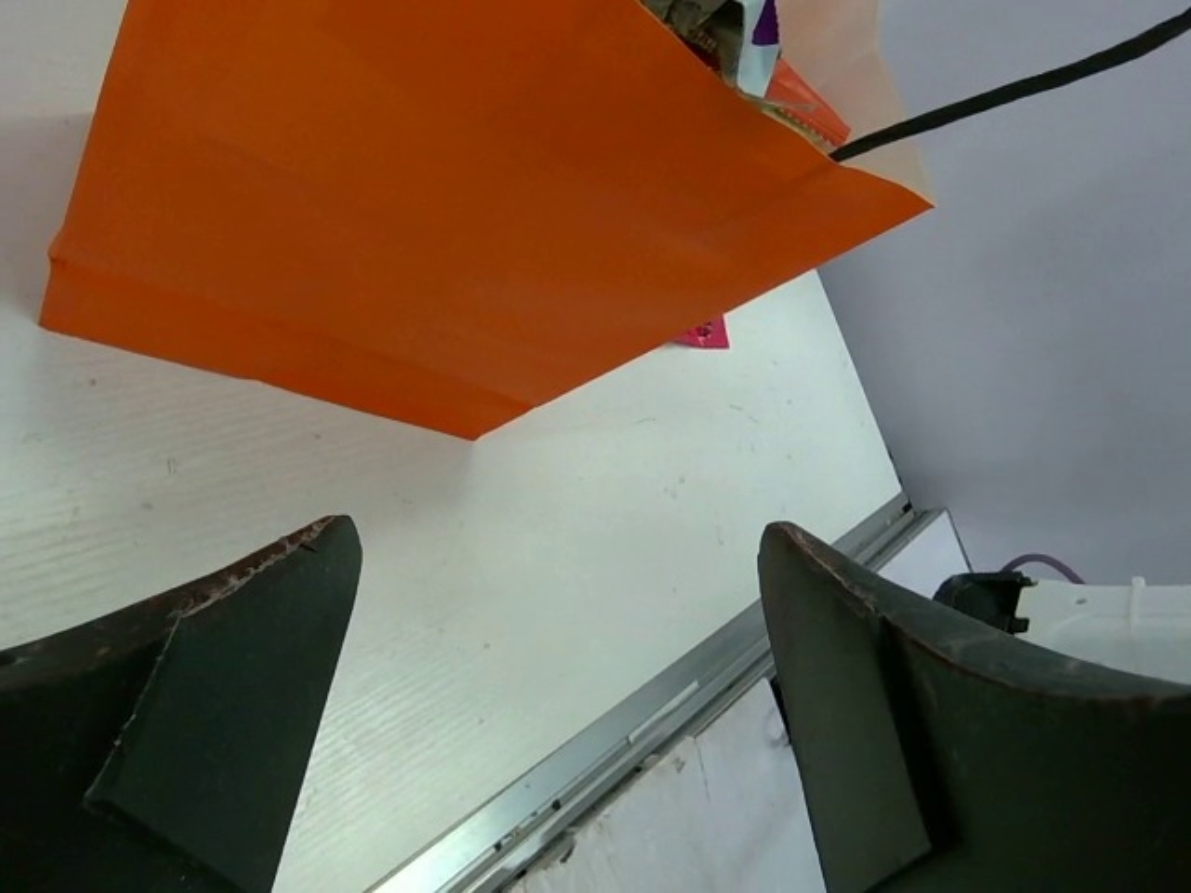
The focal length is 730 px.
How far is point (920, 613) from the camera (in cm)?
9.3
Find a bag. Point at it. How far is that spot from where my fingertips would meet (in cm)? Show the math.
Where the fingertips would meet: at (555, 536), depth ≈ 14.9 cm
Bag: at (428, 214), depth ≈ 21.8 cm
Forward = object depth − fingertip depth = 21.8 − 14.9 = 6.9 cm
Right of the fingertips ≈ -4.0 cm
Down from the fingertips ≈ -8.8 cm
Total distance = √(forward² + right² + down²) = √(6.9² + (-4.0)² + (-8.8)²) = 11.9 cm
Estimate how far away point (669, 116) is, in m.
0.177
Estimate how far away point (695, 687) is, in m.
0.482
